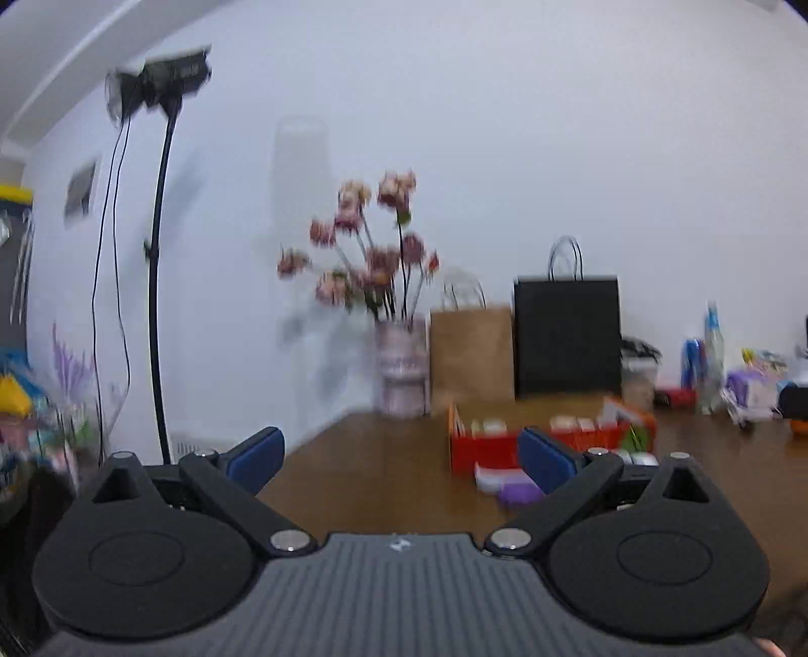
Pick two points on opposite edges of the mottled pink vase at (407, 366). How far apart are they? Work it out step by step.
Physical span ≈ 12.1 cm
Opposite edges: (378, 367), (428, 366)
Span in pixels = √((428 - 378)² + (367 - 366)²) = 50 px
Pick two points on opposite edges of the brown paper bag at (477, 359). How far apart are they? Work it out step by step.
Physical span ≈ 21.0 cm
Opposite edges: (430, 361), (513, 358)
Span in pixels = √((513 - 430)² + (361 - 358)²) = 83 px
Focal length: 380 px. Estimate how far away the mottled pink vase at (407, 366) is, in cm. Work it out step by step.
Distance from the camera = focal length × physical span / span in pixels = 380 × 12.1 / 50 = 92.0 cm
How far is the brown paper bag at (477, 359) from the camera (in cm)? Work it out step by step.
Distance from the camera = focal length × physical span / span in pixels = 380 × 21.0 / 83 = 96.1 cm
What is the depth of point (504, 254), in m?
0.941
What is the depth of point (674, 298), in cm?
83.8
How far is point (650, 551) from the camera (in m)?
0.047
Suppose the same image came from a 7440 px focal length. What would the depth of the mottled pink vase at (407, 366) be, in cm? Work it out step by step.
Distance from the camera = focal length × physical span / span in pixels = 7440 × 12.1 / 50 = 1800.5 cm
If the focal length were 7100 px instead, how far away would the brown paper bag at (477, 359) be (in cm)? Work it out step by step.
Distance from the camera = focal length × physical span / span in pixels = 7100 × 21.0 / 83 = 1796.4 cm
